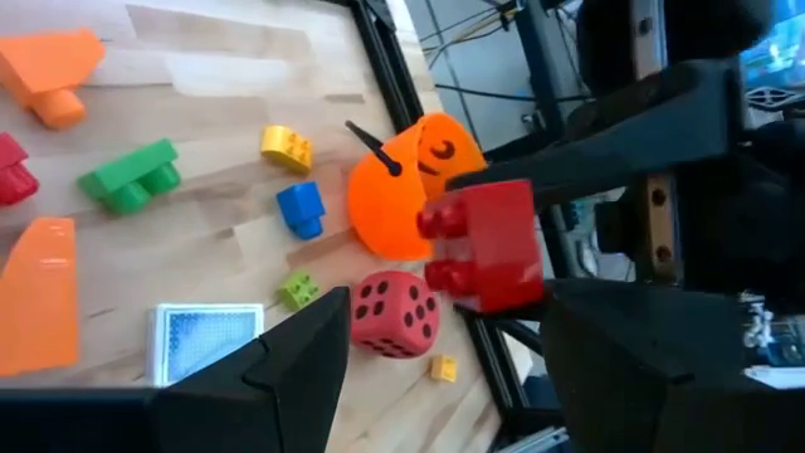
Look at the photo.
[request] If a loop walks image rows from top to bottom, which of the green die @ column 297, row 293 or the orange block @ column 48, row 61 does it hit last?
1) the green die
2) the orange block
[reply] 1
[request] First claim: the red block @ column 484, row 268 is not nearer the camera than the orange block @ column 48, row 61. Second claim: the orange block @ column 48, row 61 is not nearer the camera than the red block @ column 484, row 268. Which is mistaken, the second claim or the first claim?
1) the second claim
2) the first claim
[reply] 2
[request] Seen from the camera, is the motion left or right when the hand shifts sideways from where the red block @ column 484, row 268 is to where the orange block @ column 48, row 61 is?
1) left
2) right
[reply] 1
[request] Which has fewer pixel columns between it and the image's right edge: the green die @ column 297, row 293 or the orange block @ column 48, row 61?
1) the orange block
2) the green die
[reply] 2
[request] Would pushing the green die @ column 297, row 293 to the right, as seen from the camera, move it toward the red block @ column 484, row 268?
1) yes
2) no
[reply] 1
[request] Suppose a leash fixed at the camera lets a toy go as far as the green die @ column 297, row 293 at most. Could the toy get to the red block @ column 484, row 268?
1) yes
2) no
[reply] 1
